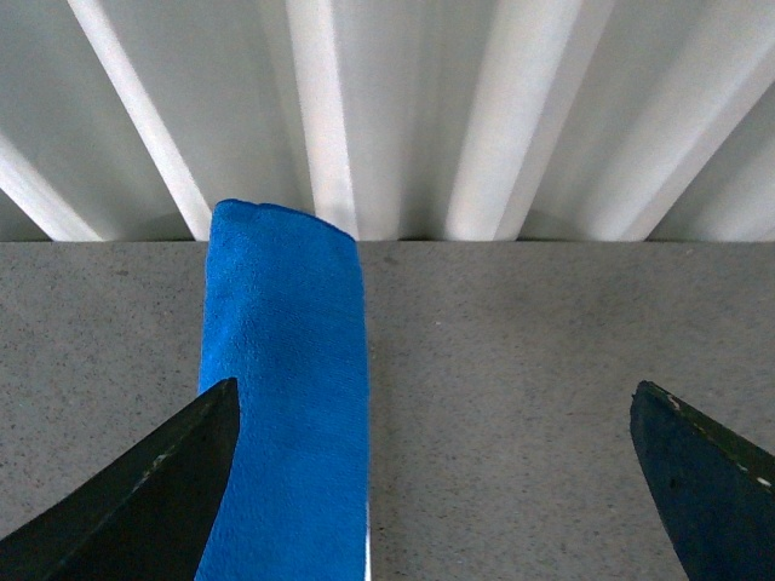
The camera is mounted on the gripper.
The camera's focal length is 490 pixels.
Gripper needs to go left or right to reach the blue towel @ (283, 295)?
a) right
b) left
b
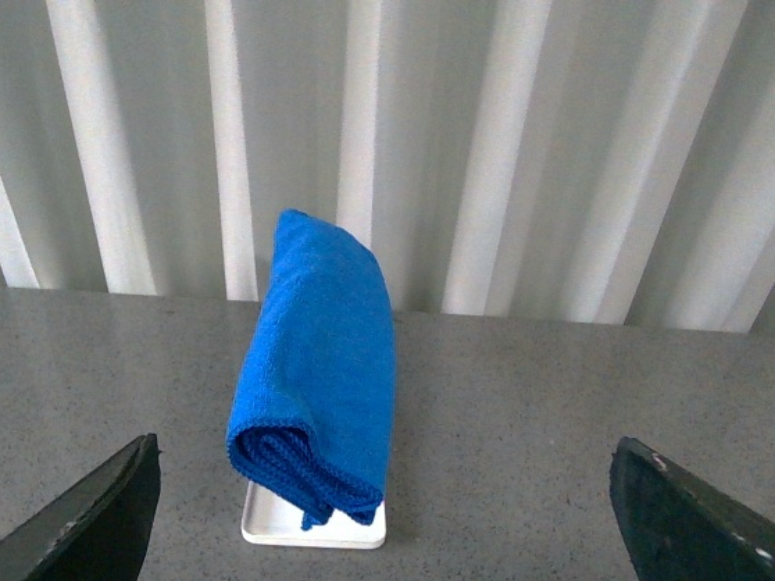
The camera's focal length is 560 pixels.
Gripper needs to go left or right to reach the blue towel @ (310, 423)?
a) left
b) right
a
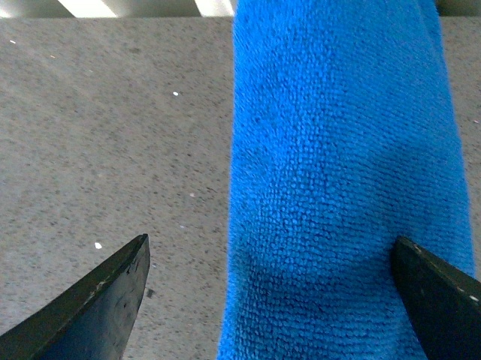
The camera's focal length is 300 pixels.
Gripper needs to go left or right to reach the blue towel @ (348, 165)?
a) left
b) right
b
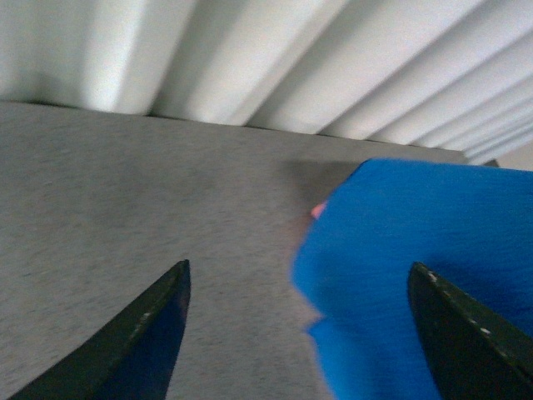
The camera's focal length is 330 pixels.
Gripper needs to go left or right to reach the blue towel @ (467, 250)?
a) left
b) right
b
